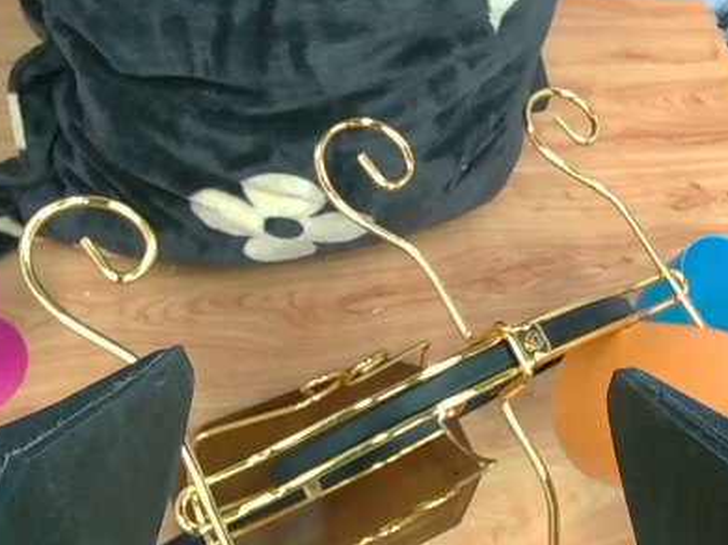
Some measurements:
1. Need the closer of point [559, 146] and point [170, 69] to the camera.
Point [170, 69].
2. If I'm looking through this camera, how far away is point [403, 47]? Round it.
39 cm.
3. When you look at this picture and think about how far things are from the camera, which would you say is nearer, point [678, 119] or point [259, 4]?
Point [259, 4].
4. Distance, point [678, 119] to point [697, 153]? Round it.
4 cm.
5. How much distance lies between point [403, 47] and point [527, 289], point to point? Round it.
32 cm.
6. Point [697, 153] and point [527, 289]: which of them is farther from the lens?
Point [697, 153].
